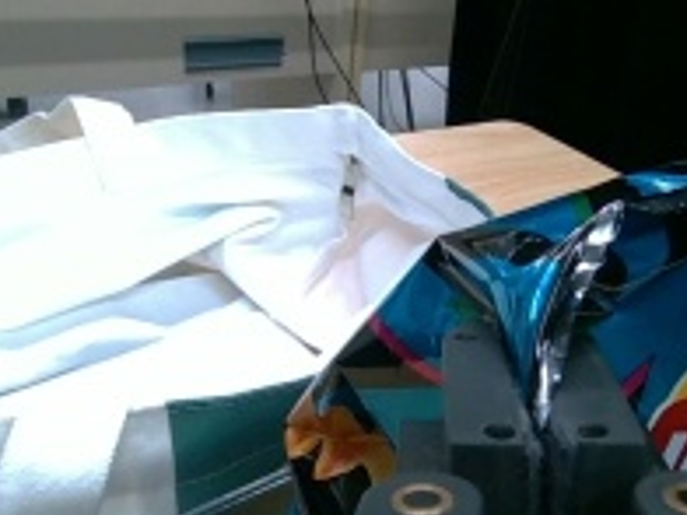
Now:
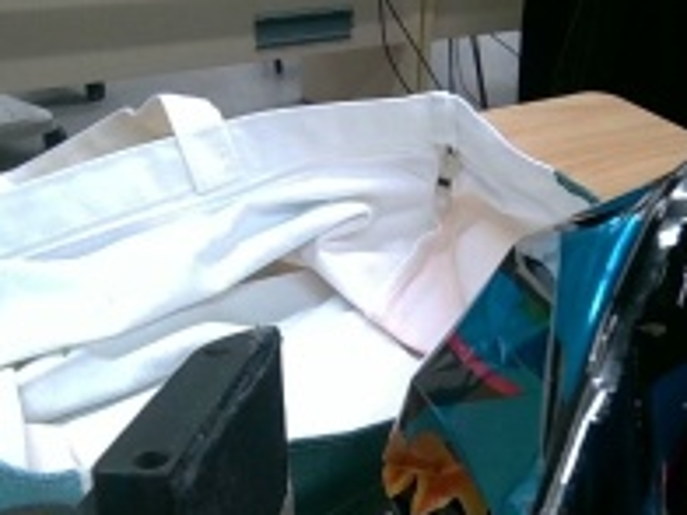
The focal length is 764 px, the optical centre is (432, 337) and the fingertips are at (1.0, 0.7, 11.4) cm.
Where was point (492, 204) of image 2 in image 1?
[394, 213]
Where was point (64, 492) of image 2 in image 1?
out of view
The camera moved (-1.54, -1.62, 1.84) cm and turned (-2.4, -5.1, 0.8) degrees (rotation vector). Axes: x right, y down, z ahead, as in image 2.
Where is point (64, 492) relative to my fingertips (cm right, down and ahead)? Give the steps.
Same point in image 1: out of view, so can't triangulate
Depth by eye ≈ 16.8 cm
Right of the camera = (x − centre x) × depth ÷ focal length = (64 − 432) × 16.8 ÷ 764 = -8.1 cm
Down from the camera = (y − centre y) × depth ÷ focal length = (492 − 337) × 16.8 ÷ 764 = 3.4 cm
Offset = (right, down, depth) − fingertips = (-8.1, 3.4, 16.8) − (1.0, 0.7, 11.4) = (-9.1, 2.7, 5.4) cm
Would the fingertips close on that exact spot? no
